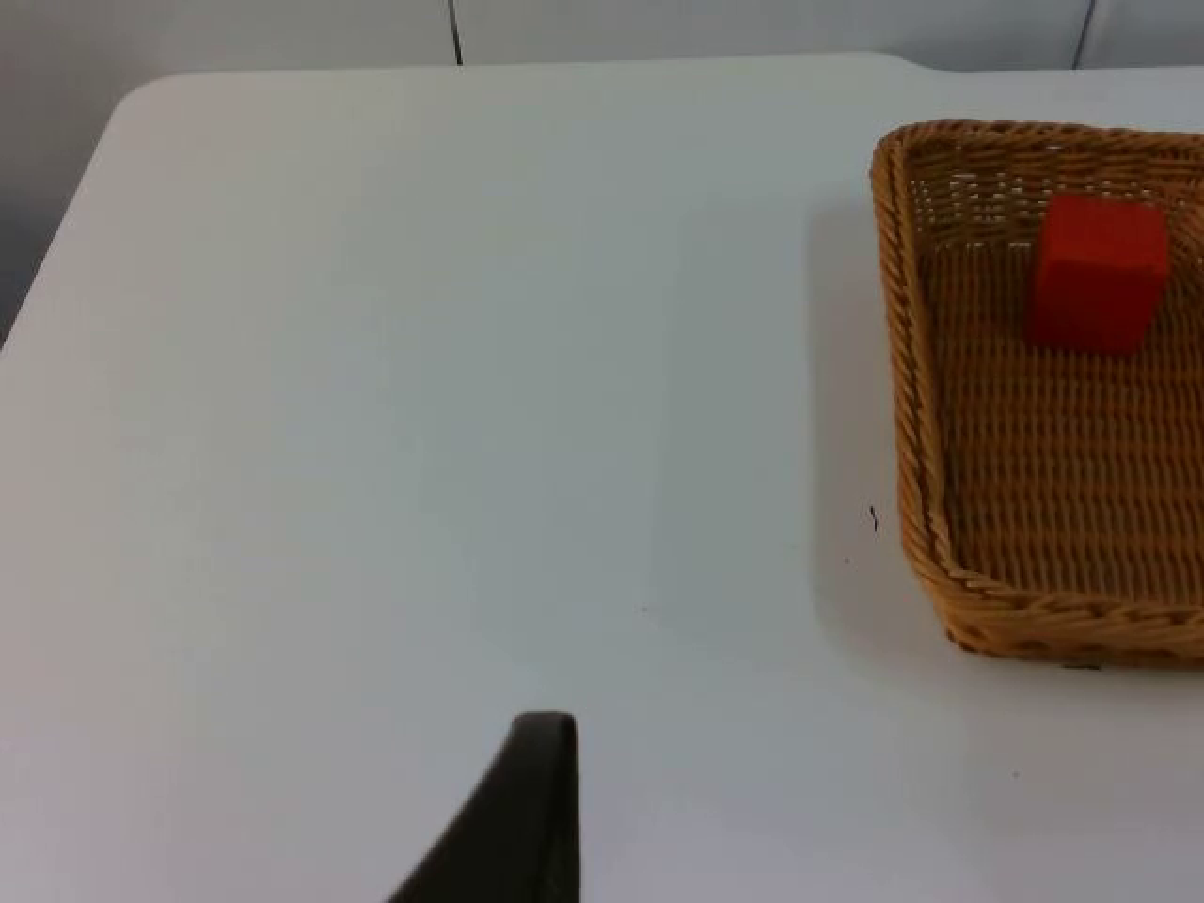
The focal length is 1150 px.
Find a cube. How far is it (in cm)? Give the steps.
Pixel: (1101, 273)
Edges: (1088, 350), (1113, 199)
Size in pixels = √((1113 - 1088)² + (350 - 199)²) = 153 px
Actual size ≈ 6.9 cm
Distance from the camera = focal length · actual size / size in pixels = 1150 · 6.9 / 153 = 51.9 cm
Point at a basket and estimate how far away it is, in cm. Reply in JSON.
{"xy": [1050, 465], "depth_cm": 50.5}
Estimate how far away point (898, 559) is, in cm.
49.2
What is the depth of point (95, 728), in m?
0.45
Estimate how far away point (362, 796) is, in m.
0.43
